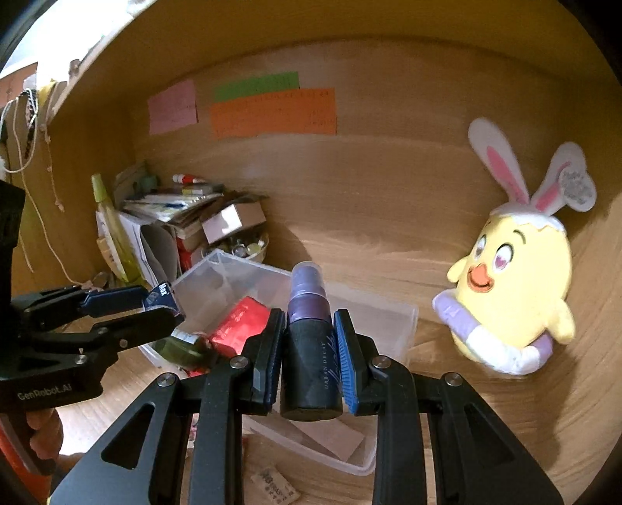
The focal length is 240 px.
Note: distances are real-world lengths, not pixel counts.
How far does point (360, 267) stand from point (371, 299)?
0.144m

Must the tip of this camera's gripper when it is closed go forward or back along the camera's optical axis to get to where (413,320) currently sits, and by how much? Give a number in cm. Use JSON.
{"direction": "forward", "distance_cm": 7.1}

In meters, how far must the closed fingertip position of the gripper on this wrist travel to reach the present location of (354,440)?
0.138

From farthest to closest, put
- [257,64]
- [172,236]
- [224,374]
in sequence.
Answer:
[172,236], [257,64], [224,374]

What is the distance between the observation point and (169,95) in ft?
1.037

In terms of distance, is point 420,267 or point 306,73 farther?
point 420,267

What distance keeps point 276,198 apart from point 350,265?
157 mm

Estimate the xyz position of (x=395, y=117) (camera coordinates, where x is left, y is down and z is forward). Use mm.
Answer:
(-107, -171, 240)

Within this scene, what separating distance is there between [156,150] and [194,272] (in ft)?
1.056

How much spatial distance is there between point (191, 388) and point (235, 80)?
0.379m

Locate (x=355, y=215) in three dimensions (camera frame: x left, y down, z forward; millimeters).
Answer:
(-70, -60, 332)

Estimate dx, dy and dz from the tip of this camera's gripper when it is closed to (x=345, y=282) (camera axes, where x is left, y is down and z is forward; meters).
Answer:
(-0.063, 0.003, 0.265)

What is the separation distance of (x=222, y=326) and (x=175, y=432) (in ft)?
0.746

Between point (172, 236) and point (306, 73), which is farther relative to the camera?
point (172, 236)

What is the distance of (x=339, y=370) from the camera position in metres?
0.091

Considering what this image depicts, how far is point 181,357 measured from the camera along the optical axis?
0.669ft

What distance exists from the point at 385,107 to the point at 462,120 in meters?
0.097

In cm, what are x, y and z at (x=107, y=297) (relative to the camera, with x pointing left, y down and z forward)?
(14.7, 2.9, 13.0)

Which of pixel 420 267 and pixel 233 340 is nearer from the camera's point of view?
pixel 233 340

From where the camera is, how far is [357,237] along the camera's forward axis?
0.349 meters

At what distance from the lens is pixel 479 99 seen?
7.09 inches

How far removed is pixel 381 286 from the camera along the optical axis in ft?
1.219

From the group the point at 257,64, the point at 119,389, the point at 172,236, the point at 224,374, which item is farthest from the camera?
the point at 172,236

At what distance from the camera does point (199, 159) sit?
371mm

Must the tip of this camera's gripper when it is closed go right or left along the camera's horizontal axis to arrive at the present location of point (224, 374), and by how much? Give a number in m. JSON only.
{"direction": "left", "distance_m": 0.029}

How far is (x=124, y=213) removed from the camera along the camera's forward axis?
312 millimetres

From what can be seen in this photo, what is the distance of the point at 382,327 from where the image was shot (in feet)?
0.801
